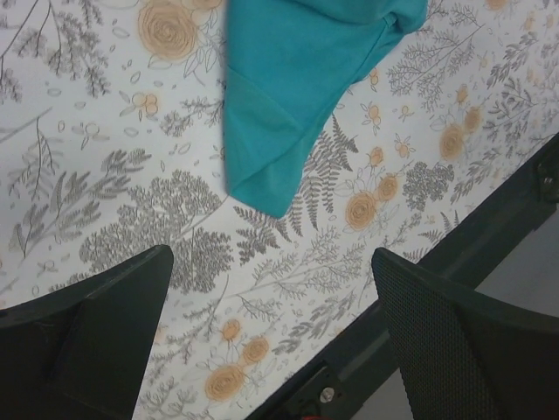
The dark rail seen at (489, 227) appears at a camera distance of 47.5 cm.
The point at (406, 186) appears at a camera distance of 37.7 cm.
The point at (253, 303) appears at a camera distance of 31.9 cm.
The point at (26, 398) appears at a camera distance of 6.7 cm.
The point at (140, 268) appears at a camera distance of 11.7 cm.
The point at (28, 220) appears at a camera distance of 22.1 cm.
